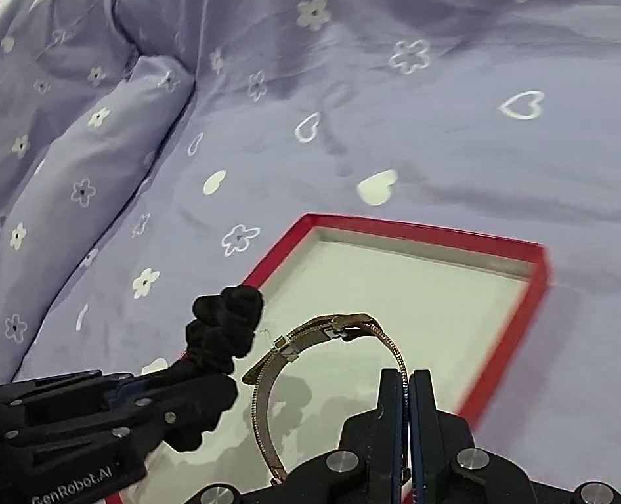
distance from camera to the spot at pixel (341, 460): 7.7 centimeters
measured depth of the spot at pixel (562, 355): 16.6 centimeters
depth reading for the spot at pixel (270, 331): 30.2 centimeters
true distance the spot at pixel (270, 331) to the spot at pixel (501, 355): 18.0 centimeters
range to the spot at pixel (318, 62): 44.5 centimeters
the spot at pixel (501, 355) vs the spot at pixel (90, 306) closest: The spot at pixel (501, 355)
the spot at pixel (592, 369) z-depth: 15.1 centimeters
